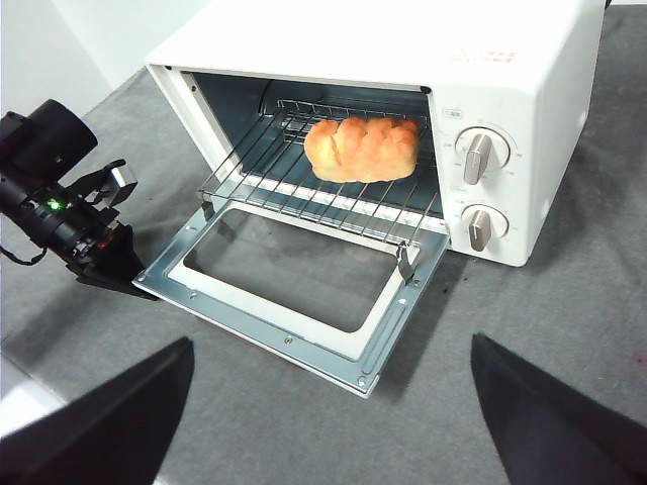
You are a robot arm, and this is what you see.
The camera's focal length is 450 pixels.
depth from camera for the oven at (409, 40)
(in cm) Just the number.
32.1
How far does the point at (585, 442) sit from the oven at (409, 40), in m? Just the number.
0.302
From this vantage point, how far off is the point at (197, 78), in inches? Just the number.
18.2
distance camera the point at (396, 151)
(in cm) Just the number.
39.0
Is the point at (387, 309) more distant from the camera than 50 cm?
no
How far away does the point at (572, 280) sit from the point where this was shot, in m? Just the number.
0.394
